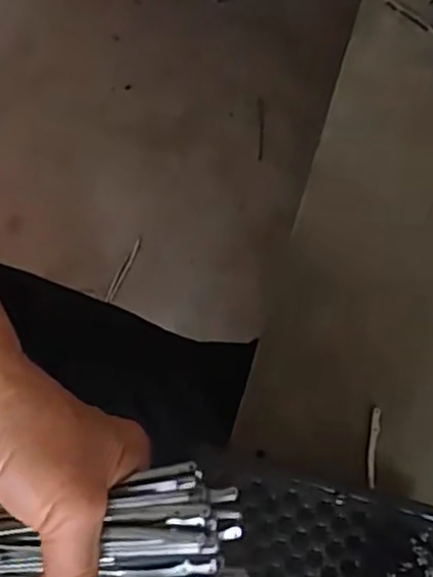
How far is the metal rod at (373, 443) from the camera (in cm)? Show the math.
Edge pixels: (376, 406), (369, 488)
Actual size: about 5.2 cm
Size in pixels = sqrt((376 - 369)^2 + (488 - 406)^2) = 82 px
Focal length: about 690 px
Depth = focal length * actual size / size in pixels = 690 * 5.2 / 82 = 43.8 cm
